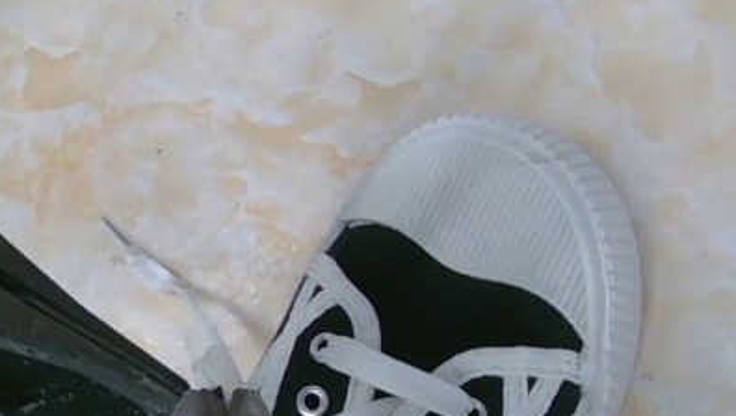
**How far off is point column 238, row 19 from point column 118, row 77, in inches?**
About 2 inches.

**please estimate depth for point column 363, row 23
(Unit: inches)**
About 12 inches.

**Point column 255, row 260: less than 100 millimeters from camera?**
No.

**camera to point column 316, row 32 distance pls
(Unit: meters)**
About 0.30 meters.

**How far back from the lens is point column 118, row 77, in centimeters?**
About 33 centimeters.

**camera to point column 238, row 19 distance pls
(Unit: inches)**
About 12 inches.

